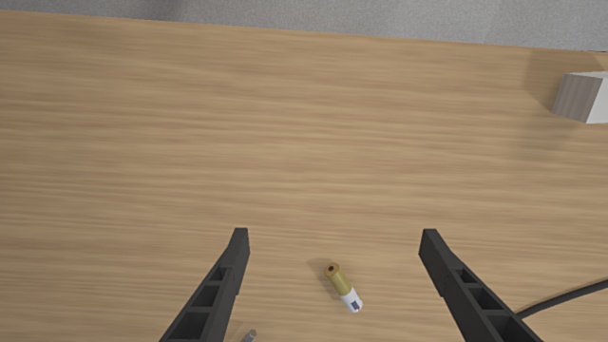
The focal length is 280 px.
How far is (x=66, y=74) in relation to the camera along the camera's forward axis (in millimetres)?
179

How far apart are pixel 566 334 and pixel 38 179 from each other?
499 mm

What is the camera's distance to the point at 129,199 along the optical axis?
0.218 m

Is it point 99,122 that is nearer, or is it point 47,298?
point 99,122

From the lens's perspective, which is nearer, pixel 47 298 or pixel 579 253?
pixel 579 253

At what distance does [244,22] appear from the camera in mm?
853

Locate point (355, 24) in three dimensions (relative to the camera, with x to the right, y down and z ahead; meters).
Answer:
(0.158, -0.448, 0.855)

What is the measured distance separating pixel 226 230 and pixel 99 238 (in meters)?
0.108

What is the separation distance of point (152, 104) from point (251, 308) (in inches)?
7.90

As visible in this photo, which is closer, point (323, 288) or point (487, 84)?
point (487, 84)

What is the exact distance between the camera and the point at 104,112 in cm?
18.9

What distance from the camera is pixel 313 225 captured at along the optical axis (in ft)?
0.748

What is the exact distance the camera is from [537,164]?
205 millimetres

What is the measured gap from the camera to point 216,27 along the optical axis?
168 mm

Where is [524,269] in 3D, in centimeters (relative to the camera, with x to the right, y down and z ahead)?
(19.5, 8.7, 24.7)

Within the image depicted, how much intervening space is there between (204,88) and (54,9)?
3.417 ft

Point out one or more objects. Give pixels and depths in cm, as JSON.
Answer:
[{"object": "cube", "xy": [583, 97], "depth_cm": 16.6}, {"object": "battery", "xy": [343, 287], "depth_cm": 23.8}]

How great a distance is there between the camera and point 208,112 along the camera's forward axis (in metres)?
0.189
